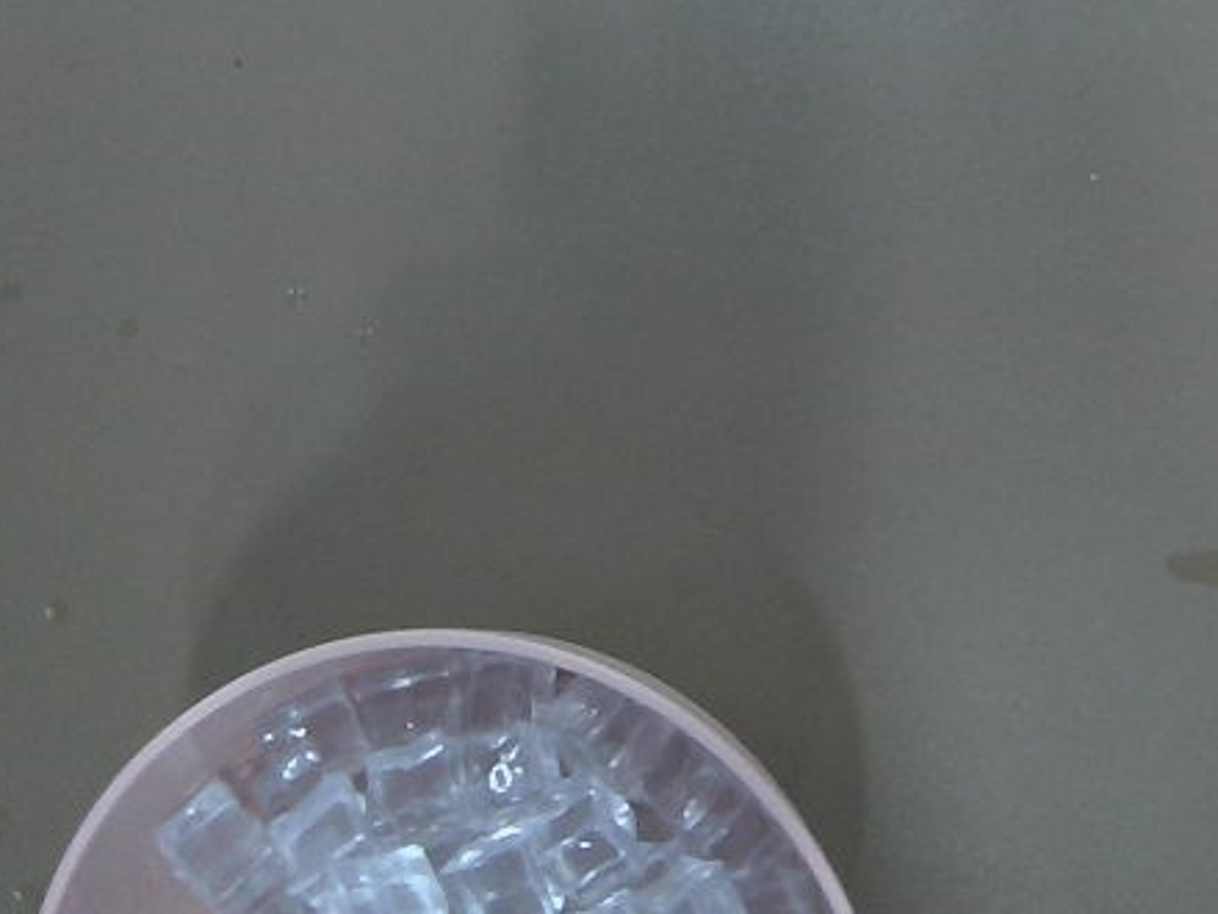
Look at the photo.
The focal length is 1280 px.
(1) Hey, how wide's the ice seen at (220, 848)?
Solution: 1.2 inches
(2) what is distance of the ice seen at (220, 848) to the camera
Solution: 12.7 inches
